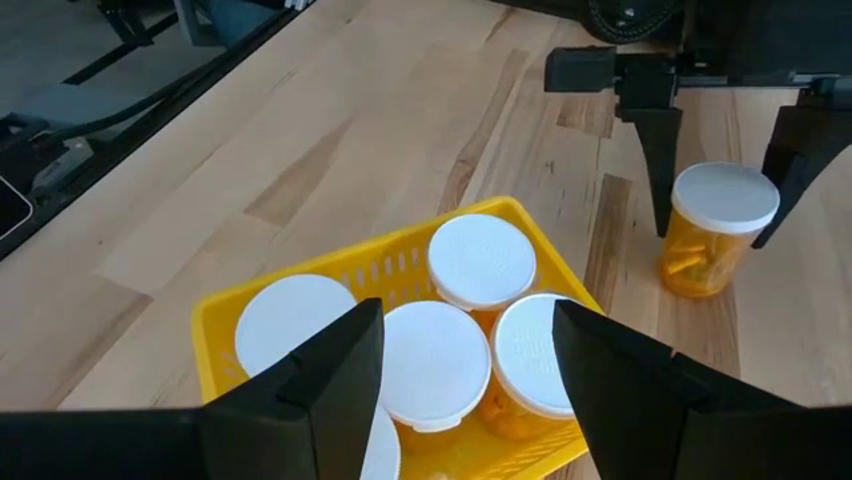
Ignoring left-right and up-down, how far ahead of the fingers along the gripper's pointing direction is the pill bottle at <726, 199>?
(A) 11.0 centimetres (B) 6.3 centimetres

(A) 11.0 centimetres

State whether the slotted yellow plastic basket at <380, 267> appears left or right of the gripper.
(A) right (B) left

(B) left

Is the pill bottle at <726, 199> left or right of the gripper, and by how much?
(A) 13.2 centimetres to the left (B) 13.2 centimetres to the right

(B) 13.2 centimetres to the right

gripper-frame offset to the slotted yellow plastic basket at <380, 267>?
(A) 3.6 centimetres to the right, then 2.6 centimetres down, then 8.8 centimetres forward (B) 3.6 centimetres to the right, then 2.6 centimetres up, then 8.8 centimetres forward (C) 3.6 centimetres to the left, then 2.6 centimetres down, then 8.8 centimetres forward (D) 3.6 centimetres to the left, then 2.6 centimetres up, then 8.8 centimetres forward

(C) 3.6 centimetres to the left, then 2.6 centimetres down, then 8.8 centimetres forward

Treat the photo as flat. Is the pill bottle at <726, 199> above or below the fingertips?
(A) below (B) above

(B) above

